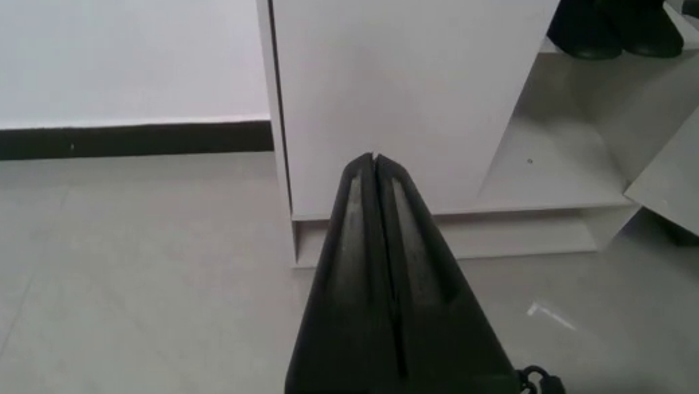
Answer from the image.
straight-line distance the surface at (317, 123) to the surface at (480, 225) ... 38.3 cm
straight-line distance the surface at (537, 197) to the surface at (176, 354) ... 52.6 cm
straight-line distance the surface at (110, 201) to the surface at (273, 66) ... 48.1 cm
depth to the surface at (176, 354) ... 57.2 cm
